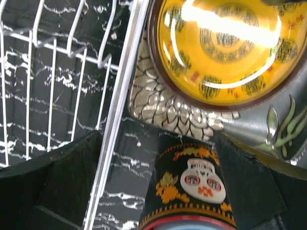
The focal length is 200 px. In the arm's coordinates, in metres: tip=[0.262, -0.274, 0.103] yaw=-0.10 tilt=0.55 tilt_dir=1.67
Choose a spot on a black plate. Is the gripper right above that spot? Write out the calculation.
Black plate: at (166, 109)
Spot straight below the gripper: (168, 106)
Offset right in the picture ≈ -0.002 m
Offset up in the picture ≈ -0.003 m
Picture right, in the arm's axes = (cos(yaw), sin(yaw)) = (cos(-0.10), sin(-0.10)) = (0.995, -0.100)
Picture up, in the arm's axes = (-sin(yaw), cos(yaw)) = (0.100, 0.995)
Move = offset right × picture right + offset up × picture up = -0.002 × (0.995, -0.100) + (-0.003) × (0.100, 0.995) = (-0.002, -0.003) m
Goal = tip + move = (0.262, -0.274) + (-0.002, -0.003) = (0.260, -0.277) m
Length of the move = √((-0.002)² + (-0.003)²) = 0.004 m
Lined up (within 0.02 m)? 0.004 < 0.02, so yes
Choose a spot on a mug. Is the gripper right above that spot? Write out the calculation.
Mug: at (192, 185)
Spot straight below the gripper: (168, 106)
Offset right in the picture ≈ 0.029 m
Offset up in the picture ≈ -0.055 m
Picture right, in the arm's axes = (cos(yaw), sin(yaw)) = (cos(-0.10), sin(-0.10)) = (0.995, -0.100)
Picture up, in the arm's axes = (-sin(yaw), cos(yaw)) = (0.100, 0.995)
Move = offset right × picture right + offset up × picture up = 0.029 × (0.995, -0.100) + (-0.055) × (0.100, 0.995) = (0.023, -0.058) m
Goal = tip + move = (0.262, -0.274) + (0.023, -0.058) = (0.285, -0.332) m
Length of the move = √(0.023² + (-0.058)²) = 0.062 m
Lined up (within 0.02 m)? 0.062 ≥ 0.02, so no
